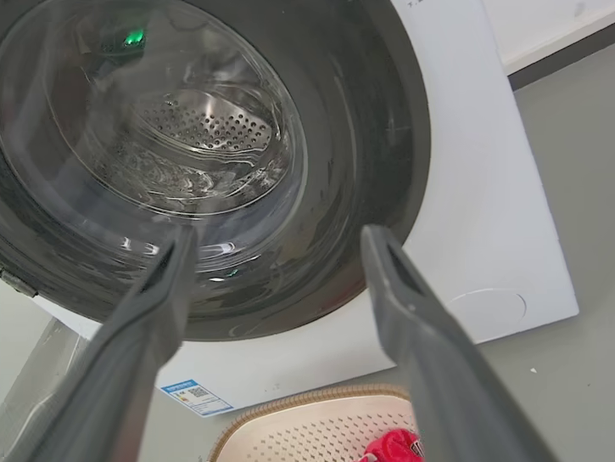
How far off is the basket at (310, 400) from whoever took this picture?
around 53.7 cm

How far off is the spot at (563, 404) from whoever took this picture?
around 52.7 cm

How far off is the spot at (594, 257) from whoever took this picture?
around 62.7 cm

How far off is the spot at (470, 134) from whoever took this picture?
around 38.1 cm

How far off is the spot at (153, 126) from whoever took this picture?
around 42.9 cm

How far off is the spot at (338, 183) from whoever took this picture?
around 38.2 cm

